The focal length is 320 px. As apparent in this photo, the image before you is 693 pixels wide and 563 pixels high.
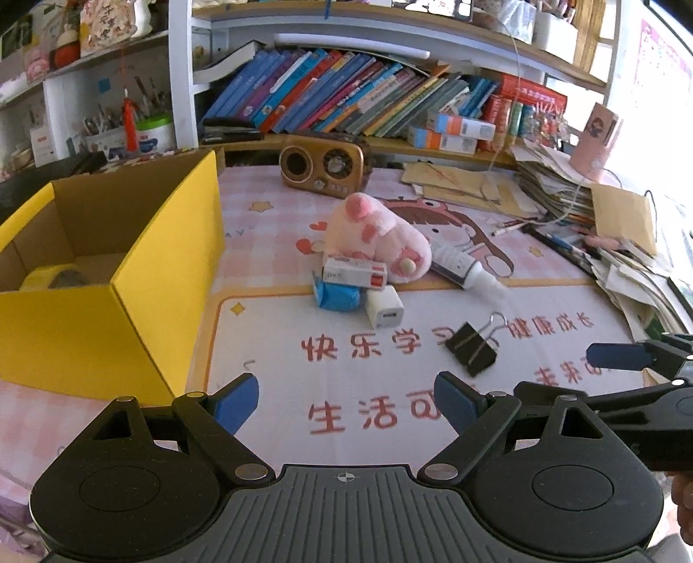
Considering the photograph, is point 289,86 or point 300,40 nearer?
point 300,40

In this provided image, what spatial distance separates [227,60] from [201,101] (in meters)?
0.11

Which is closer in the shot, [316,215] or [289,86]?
[316,215]

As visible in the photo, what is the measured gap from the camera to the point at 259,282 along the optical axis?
1.028ft

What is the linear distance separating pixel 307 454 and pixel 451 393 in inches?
4.66

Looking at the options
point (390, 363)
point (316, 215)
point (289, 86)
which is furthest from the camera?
point (289, 86)

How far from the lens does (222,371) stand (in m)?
0.23

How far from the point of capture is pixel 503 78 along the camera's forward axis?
560 mm

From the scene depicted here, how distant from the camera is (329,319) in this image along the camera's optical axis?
0.28 m

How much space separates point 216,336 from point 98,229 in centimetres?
23.0

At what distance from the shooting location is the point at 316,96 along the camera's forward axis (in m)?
0.56

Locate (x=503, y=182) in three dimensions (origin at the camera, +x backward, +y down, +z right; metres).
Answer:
(-0.581, -0.240, 0.320)

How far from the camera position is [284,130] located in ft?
2.03

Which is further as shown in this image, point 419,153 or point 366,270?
point 419,153

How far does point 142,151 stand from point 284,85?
33.8 cm

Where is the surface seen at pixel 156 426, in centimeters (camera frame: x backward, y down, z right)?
(-7.7, 3.7, -5.6)

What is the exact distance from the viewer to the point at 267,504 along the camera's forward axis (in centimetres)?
5.0

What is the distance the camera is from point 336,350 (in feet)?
0.85

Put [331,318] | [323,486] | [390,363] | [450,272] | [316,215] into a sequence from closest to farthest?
1. [323,486]
2. [390,363]
3. [331,318]
4. [450,272]
5. [316,215]

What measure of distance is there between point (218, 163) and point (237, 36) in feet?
1.38

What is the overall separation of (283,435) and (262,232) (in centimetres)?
25.9

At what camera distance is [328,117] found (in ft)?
1.95

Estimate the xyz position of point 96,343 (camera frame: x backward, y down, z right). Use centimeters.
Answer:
(-14.8, 2.6, -14.9)
